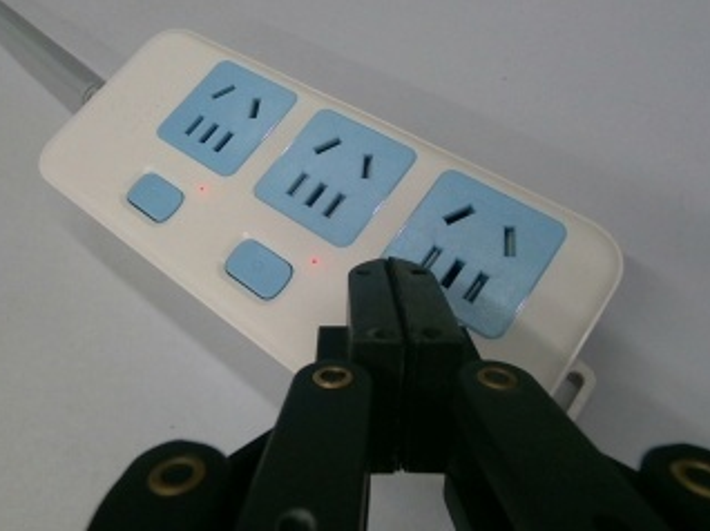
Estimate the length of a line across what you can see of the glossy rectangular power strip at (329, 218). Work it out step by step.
True span ≈ 7.0 cm
Edges: (266, 352), (376, 120)
Span in pixels = √((376 - 266)² + (352 - 120)²) = 257 px
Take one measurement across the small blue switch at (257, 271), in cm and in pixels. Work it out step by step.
True span ≈ 1.1 cm
Edges: (245, 287), (271, 253)
Span in pixels = √((271 - 245)² + (287 - 253)²) = 43 px
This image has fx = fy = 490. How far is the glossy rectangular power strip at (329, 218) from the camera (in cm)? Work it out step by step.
Distance from the camera = focal length · true span / span in pixels = 490 · 7.0 / 257 = 13.3 cm
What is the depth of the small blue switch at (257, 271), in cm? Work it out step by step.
Distance from the camera = focal length · true span / span in pixels = 490 · 1.1 / 43 = 12.5 cm
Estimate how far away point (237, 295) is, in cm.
12.4
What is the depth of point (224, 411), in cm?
14.1
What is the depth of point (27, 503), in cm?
14.2
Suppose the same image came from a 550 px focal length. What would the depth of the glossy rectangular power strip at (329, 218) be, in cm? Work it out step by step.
Distance from the camera = focal length · true span / span in pixels = 550 · 7.0 / 257 = 15.0 cm
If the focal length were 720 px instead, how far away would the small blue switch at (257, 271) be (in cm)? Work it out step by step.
Distance from the camera = focal length · true span / span in pixels = 720 · 1.1 / 43 = 18.4 cm
